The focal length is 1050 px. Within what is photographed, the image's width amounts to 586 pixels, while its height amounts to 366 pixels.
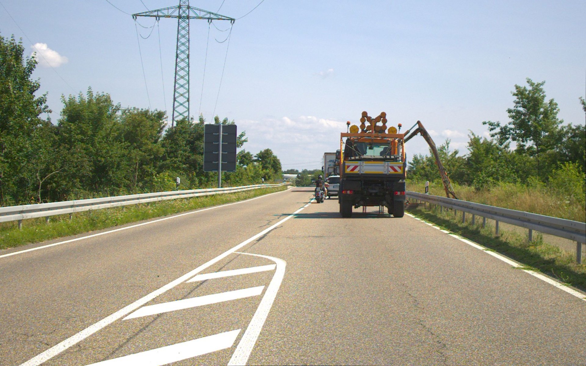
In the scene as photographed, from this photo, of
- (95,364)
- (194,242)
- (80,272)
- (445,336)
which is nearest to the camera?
(95,364)

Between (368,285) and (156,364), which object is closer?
(156,364)

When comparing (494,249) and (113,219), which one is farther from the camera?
(113,219)

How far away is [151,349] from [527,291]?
6339mm

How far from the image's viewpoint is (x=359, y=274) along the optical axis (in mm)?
15601

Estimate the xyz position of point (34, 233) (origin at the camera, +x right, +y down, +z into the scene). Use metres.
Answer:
(-5.34, 1.13, 21.79)

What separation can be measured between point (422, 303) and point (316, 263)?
5613mm

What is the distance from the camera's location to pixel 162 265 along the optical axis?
55.3 feet

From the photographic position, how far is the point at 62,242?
2205cm

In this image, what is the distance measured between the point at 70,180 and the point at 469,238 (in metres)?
33.2

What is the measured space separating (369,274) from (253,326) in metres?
5.65

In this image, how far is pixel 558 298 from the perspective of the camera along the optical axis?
42.1 ft

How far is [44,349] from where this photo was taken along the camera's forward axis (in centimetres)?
894

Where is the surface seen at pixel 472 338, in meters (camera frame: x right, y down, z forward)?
(1.68, 1.47, 9.71)

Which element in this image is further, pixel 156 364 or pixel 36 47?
pixel 36 47

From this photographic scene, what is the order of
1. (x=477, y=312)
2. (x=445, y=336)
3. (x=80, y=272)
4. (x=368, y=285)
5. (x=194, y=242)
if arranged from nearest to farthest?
1. (x=445, y=336)
2. (x=477, y=312)
3. (x=368, y=285)
4. (x=80, y=272)
5. (x=194, y=242)

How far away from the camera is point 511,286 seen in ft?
46.1

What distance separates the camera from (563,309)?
11714 millimetres

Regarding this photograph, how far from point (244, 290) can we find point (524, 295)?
3549 mm

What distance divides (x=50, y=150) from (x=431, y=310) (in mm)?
35569

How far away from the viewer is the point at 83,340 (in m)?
9.43

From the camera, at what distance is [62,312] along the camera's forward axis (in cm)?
1129

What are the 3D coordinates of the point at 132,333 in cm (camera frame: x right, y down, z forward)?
(-149, 143, 977)
